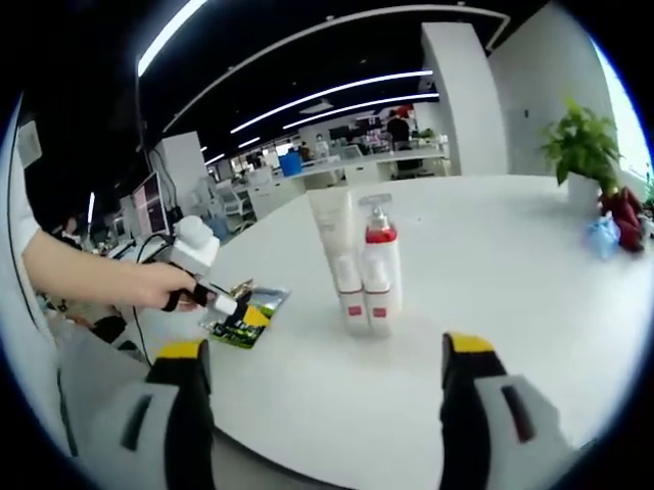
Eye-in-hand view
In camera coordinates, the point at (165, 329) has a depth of 36 centimeters.
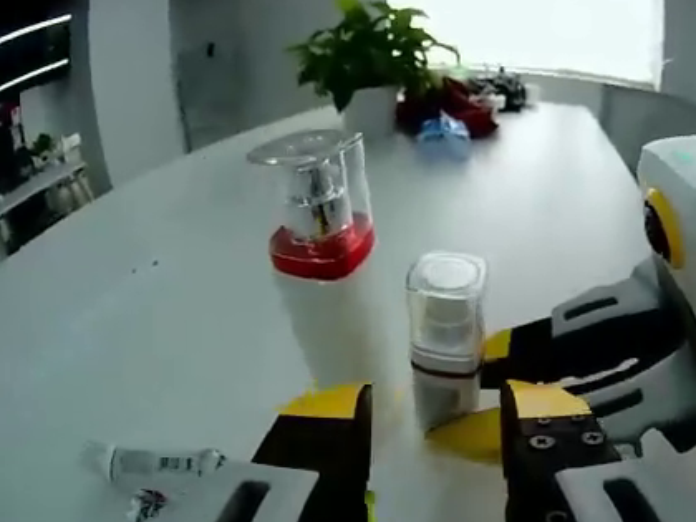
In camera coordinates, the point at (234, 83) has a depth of 252 centimeters.
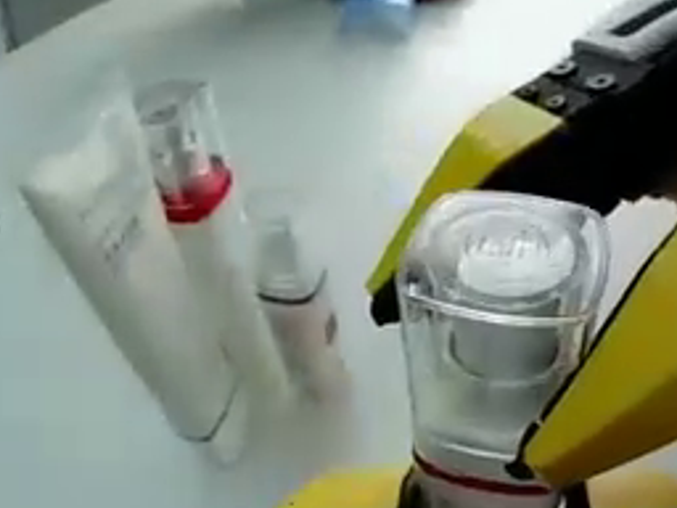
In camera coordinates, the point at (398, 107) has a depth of 54 centimeters.
